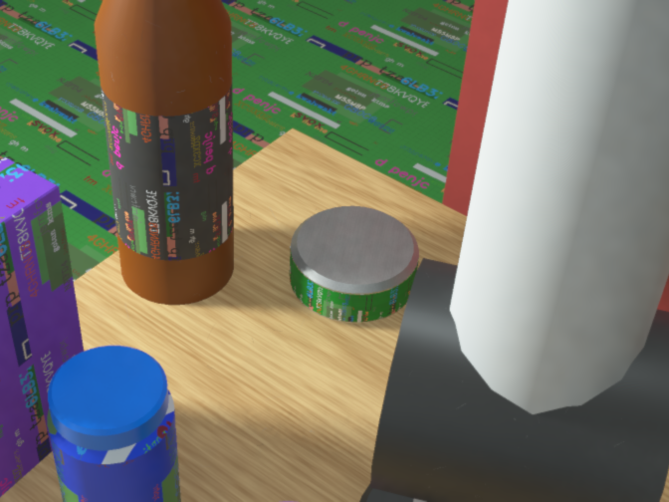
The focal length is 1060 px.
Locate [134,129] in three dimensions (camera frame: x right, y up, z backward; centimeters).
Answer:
(-11.3, 6.9, -60.2)

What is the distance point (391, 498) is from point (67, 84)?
5.064 feet

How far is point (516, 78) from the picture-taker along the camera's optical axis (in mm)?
347

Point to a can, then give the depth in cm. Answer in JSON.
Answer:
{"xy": [352, 264], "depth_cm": 68.0}

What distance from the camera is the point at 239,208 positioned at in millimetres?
769

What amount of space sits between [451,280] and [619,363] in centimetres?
7.8

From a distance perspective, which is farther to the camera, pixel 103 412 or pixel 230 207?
pixel 230 207

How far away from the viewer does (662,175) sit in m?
0.346

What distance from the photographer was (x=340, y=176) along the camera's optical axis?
803mm

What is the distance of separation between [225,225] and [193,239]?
1.01 inches

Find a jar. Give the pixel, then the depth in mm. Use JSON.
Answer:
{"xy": [113, 427], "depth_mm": 482}

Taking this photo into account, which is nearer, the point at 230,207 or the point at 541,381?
the point at 541,381

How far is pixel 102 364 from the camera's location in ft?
1.672

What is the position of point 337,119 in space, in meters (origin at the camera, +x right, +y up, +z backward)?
(0.006, 0.238, -1.907)

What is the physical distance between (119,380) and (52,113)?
1.456 meters

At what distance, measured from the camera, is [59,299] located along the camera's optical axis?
546 millimetres

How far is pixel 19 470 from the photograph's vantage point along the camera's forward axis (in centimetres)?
58.3

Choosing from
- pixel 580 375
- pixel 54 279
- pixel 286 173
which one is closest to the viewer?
pixel 580 375

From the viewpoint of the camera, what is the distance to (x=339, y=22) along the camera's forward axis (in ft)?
7.075
